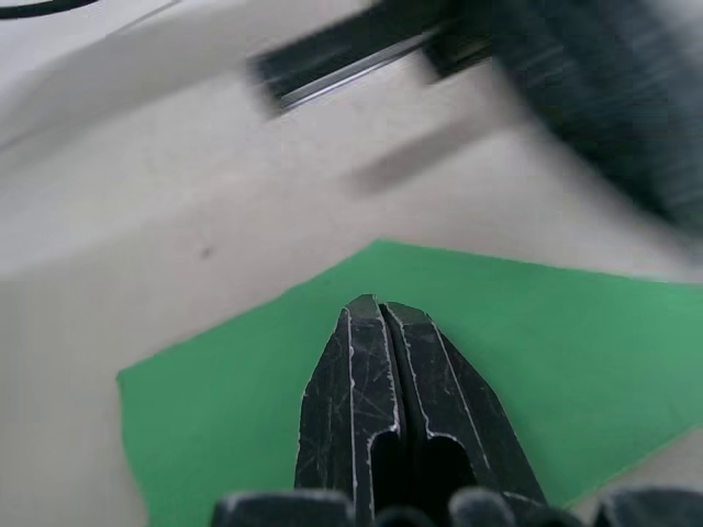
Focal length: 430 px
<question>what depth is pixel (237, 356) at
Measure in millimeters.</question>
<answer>It's 108 millimeters away.</answer>
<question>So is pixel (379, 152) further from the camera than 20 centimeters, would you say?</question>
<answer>no</answer>
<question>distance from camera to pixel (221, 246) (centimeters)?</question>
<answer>About 13.1 centimeters.</answer>
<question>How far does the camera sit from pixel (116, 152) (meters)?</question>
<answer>Maybe 0.166 meters.</answer>
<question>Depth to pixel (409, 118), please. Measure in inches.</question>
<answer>5.5 inches or so.</answer>
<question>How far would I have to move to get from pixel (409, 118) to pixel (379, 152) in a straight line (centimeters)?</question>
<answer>About 1.5 centimeters.</answer>
